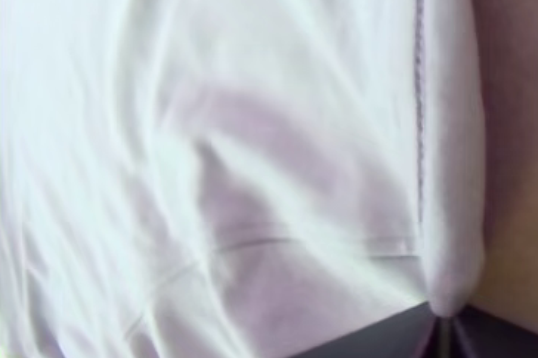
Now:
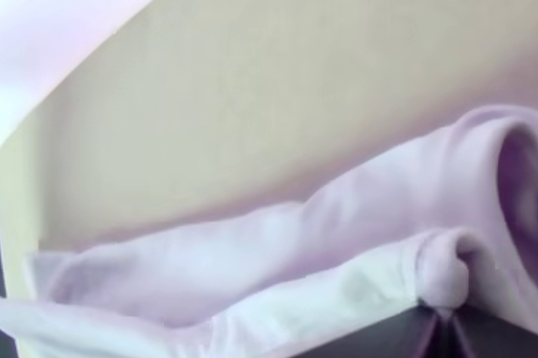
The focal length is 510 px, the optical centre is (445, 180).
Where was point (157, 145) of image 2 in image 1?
out of view
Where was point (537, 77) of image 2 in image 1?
out of view
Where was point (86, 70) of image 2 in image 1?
out of view
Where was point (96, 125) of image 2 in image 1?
out of view
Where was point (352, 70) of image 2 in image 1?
out of view
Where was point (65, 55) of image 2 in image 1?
out of view
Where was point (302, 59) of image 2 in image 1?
out of view
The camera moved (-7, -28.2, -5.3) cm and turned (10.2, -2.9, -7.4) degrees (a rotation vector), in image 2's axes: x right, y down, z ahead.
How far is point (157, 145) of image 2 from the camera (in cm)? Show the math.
In image 1: out of view, so can't triangulate
Depth by eye ≈ 29.4 cm
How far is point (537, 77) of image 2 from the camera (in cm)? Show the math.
In image 1: out of view, so can't triangulate
Depth by eye ≈ 17.6 cm
